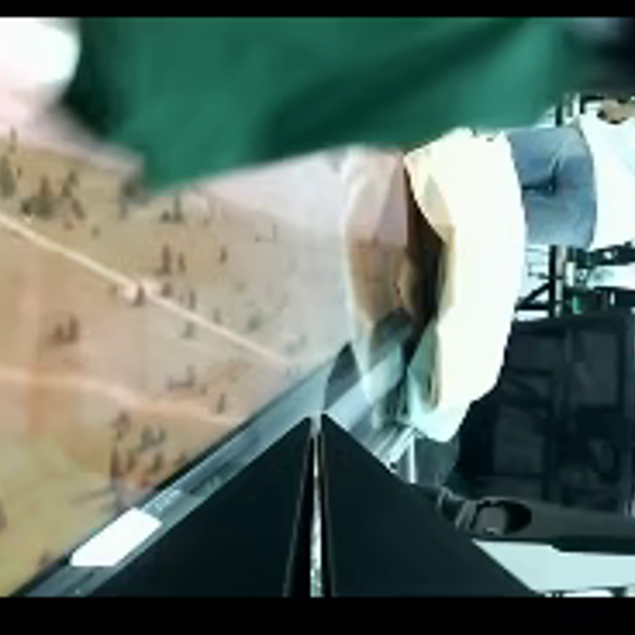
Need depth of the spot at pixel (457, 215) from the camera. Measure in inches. It's 35.8 in away.
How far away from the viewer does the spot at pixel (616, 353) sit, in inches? About 66.7 in.
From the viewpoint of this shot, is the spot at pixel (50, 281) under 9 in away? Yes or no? no
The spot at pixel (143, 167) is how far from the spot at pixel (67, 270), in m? About 0.077 m apart.
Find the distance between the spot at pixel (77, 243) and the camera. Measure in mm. Depth: 398 mm.
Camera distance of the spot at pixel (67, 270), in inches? Somewhere near 15.5 in.
